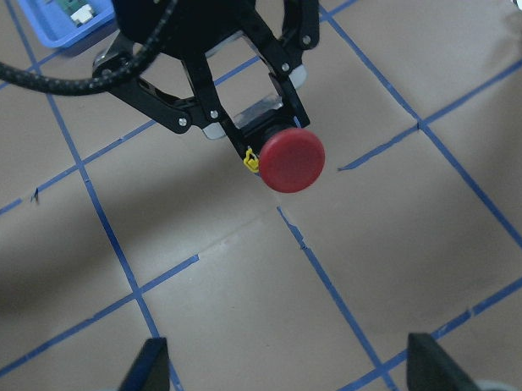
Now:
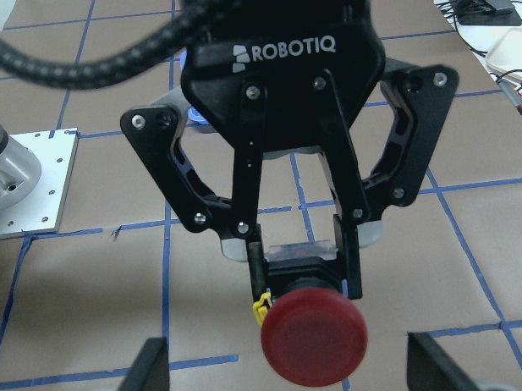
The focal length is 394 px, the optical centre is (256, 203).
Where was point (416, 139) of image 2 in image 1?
moved
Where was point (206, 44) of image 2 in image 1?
moved
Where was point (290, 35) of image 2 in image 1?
moved
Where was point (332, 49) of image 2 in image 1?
moved
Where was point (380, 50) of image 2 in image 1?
moved
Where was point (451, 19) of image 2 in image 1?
out of view
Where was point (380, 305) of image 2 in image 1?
hidden
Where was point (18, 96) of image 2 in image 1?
out of view
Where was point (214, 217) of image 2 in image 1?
moved
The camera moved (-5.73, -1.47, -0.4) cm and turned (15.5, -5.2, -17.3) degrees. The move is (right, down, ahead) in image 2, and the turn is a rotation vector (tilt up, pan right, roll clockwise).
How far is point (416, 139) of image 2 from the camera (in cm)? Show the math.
Match in image 1: it moved, so can't triangulate
Depth by eye: about 17.1 cm
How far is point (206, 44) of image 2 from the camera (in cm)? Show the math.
Match in image 1: it moved, so can't triangulate
Depth by eye: about 15.6 cm
